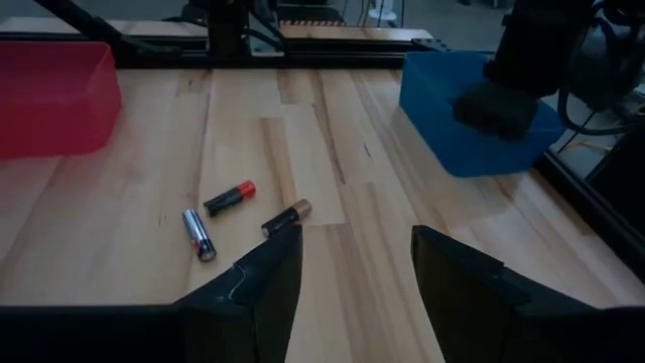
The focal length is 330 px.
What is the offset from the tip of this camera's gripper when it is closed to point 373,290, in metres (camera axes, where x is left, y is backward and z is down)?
(-0.027, -0.148, 0.066)

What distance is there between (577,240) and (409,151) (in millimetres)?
187

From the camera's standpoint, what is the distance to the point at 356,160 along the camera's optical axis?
367 mm

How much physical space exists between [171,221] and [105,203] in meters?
0.07

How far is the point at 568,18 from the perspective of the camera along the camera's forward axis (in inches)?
10.09

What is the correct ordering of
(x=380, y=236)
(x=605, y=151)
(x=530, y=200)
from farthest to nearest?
(x=605, y=151) → (x=530, y=200) → (x=380, y=236)

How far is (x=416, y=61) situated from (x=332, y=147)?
175mm

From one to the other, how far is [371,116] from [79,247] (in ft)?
1.12

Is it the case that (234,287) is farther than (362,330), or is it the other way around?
(362,330)

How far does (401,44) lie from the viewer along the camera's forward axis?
0.57 metres

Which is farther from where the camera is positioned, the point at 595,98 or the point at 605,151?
the point at 605,151

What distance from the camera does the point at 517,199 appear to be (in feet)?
1.14

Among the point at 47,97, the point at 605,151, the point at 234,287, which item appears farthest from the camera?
the point at 605,151

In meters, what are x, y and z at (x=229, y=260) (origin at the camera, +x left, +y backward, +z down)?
(0.078, -0.263, 0.063)

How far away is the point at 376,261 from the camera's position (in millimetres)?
276

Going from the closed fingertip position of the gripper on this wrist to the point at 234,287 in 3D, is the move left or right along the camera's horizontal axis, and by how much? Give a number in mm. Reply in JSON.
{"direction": "left", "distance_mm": 29}

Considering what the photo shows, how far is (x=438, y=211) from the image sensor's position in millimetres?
324

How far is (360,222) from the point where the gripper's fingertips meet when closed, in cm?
19.8

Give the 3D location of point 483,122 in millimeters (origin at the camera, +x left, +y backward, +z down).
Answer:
(-141, -292, -54)

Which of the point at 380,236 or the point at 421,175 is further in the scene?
the point at 421,175

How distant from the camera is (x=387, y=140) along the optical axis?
1.309 feet

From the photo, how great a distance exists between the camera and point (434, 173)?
363mm

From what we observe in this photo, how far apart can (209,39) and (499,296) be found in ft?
1.70

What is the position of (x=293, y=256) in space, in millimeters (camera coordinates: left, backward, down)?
(9, -88, 20)

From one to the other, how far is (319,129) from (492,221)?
0.21m

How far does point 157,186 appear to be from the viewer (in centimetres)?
31.2

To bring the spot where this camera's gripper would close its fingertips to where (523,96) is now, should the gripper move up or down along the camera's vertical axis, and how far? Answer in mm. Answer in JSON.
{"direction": "up", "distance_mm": 98}
